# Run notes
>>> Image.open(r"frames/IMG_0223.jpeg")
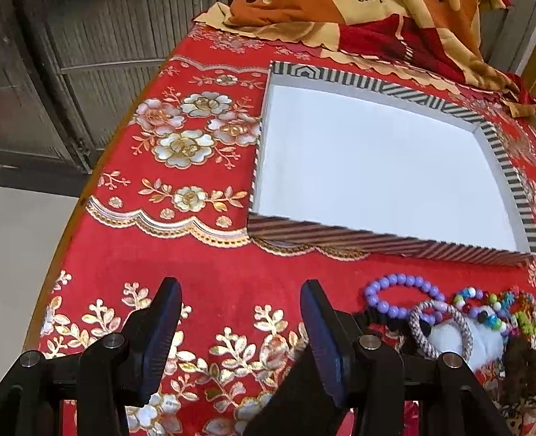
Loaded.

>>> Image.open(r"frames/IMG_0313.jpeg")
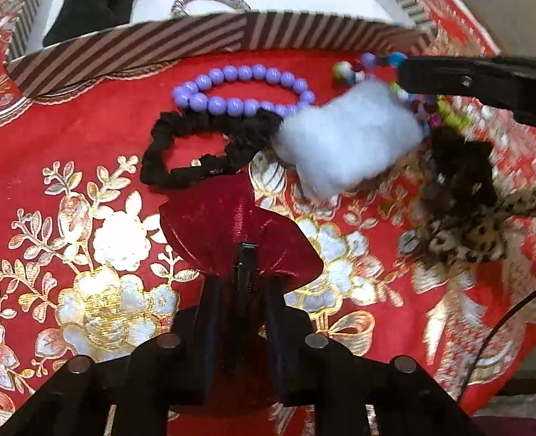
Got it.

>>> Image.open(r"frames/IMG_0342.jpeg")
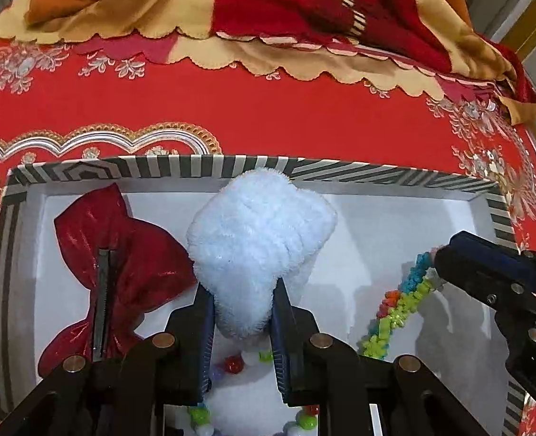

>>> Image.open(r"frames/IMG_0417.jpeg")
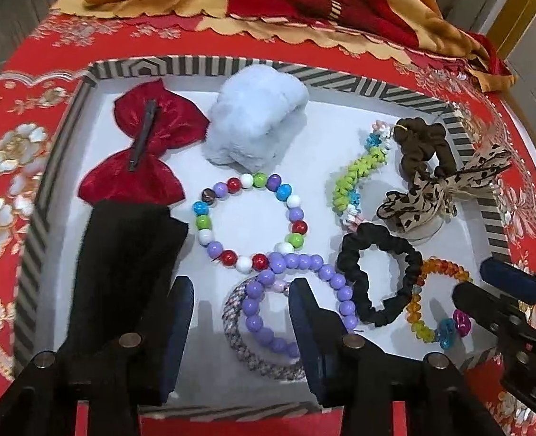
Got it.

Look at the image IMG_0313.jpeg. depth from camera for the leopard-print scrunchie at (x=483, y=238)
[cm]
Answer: Looks like 13.5 centimeters.
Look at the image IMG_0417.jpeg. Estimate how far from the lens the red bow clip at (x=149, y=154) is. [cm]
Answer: Estimated at 17.4 centimeters.
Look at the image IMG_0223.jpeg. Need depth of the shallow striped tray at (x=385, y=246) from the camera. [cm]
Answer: Roughly 22.5 centimeters.
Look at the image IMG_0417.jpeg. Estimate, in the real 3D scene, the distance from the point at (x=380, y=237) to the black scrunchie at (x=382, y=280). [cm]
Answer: Close to 2.8 centimeters.
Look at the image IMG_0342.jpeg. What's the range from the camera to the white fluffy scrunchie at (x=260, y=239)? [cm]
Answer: I'd estimate 11.2 centimeters.
